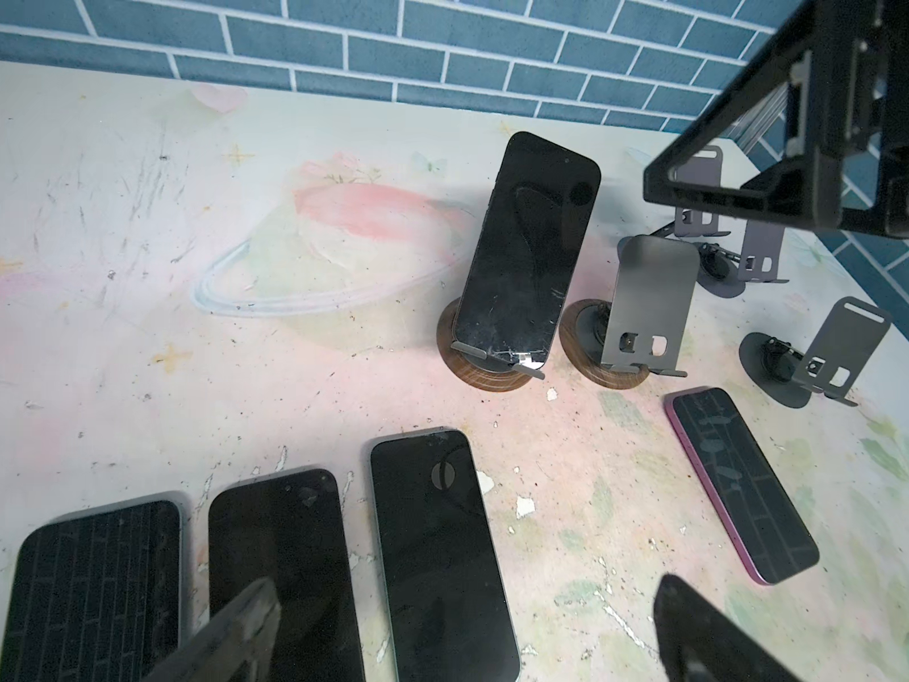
What advance is still needed to bring the fingertips level with the phone stand near (484, 381)? Tell me briefly. Approximately 212 millimetres.
How far to the left or right of where the gripper is pointing is the phone stand near (484, 381)? Tell me briefly. Something like 20 millimetres to the right.
